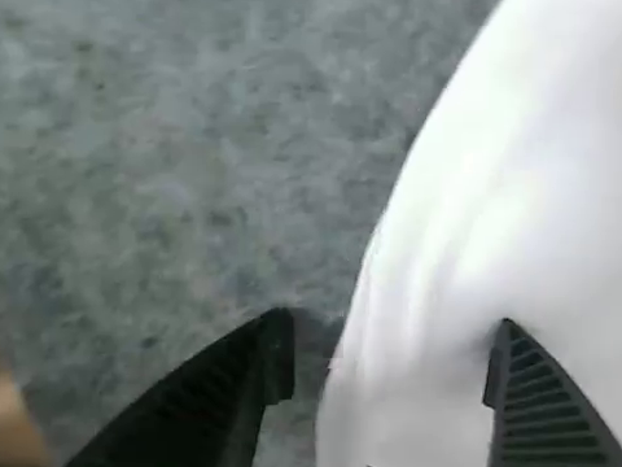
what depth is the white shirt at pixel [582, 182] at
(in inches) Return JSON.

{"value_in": 4.1}

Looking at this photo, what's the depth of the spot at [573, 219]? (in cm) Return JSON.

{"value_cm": 10.8}

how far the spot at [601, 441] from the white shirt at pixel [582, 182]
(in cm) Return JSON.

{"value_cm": 4.6}

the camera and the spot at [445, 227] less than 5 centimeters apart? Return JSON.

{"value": false}

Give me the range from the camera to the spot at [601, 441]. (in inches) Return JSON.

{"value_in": 3.3}

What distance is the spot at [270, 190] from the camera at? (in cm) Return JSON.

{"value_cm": 11.1}

